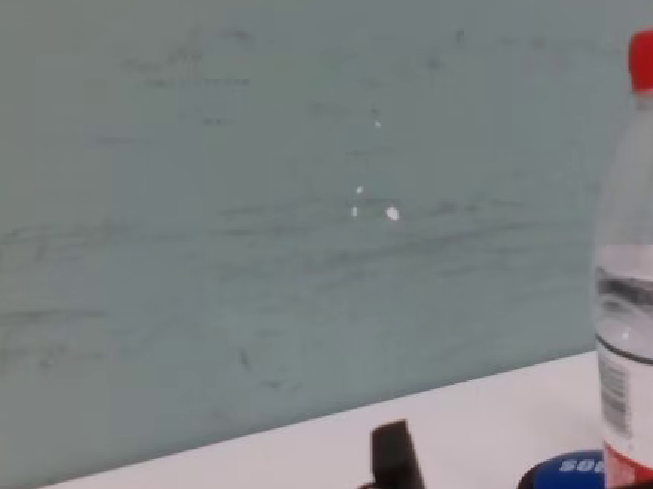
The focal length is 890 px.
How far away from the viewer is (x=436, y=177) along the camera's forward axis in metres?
0.572

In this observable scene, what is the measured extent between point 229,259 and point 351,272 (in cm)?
7.9

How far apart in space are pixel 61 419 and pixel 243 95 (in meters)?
0.209

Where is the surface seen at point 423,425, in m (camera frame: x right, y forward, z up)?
(0.059, 0.540, -0.110)

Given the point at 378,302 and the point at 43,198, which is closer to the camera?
the point at 43,198

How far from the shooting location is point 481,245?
23.36 inches

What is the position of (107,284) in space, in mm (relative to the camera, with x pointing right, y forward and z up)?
(-121, 508, -22)

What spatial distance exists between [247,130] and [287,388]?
16.2cm

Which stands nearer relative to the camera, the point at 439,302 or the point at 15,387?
the point at 15,387

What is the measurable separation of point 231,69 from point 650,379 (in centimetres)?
31.8

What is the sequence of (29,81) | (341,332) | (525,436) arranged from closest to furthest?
(29,81), (525,436), (341,332)

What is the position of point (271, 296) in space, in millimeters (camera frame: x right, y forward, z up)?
(-33, 545, -32)

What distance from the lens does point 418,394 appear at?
1.930ft

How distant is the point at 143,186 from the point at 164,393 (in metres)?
0.122

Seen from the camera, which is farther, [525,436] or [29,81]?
[525,436]

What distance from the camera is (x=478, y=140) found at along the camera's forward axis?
22.78 inches

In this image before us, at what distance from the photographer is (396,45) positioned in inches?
21.49

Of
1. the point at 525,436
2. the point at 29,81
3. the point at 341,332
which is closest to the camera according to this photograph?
the point at 29,81

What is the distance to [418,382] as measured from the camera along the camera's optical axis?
59.4 centimetres

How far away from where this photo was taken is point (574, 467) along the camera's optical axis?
384mm

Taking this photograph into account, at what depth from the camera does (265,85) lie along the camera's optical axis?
521 millimetres

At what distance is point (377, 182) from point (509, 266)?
0.118m

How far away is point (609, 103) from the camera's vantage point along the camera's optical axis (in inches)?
24.07
